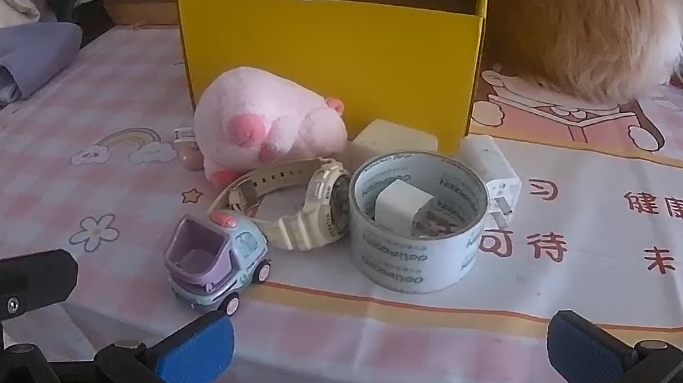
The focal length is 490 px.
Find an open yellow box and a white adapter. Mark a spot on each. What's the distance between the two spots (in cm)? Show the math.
Open yellow box: pixel (334, 51), depth ~ 33.8 cm
White adapter: pixel (497, 172), depth ~ 30.2 cm
Difference in the image plane ~ 13.9 cm
Depth difference = 33.8 - 30.2 = 3.6 cm
Total distance = sqrt(difference in the image plane**2 + depth difference**2) = sqrt(13.9**2 + 3.6**2) = 14.4 cm
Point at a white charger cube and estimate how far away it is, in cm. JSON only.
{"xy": [401, 209], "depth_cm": 30.1}
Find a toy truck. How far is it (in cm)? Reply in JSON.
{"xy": [216, 256], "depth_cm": 25.1}
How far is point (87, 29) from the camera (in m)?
0.558
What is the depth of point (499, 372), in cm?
24.2
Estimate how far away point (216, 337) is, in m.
0.111
